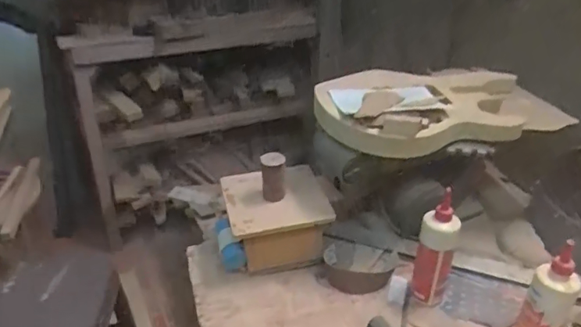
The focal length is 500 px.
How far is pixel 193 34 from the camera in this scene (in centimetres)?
169.0

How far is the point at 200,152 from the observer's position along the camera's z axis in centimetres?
219.1

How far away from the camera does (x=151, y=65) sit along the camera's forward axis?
1627 mm

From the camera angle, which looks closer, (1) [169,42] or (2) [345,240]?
(2) [345,240]

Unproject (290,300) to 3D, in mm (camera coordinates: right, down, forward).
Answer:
(-1, 263, 962)

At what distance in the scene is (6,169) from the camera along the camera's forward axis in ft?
4.927

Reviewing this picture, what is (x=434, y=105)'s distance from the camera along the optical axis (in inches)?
37.75

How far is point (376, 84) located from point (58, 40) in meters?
1.003

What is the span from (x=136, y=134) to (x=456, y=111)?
118.5cm

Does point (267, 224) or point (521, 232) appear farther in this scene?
point (521, 232)

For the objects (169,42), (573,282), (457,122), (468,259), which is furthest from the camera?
(169,42)

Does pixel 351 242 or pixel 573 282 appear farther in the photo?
pixel 351 242

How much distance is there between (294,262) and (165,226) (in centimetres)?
117.9

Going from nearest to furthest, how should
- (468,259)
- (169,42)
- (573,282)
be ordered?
(573,282) → (468,259) → (169,42)

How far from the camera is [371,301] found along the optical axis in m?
0.979

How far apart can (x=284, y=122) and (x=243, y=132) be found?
7.47 inches

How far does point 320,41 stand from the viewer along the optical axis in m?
1.893

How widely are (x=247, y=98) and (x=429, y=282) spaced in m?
1.338

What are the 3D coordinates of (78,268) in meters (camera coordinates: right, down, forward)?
(-0.649, 0.321, 1.528)

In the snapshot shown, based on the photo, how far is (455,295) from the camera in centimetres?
99.0

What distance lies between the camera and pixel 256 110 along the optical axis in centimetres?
214.9

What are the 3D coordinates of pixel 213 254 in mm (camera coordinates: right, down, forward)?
(-160, 190, 1042)

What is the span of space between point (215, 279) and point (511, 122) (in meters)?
0.659
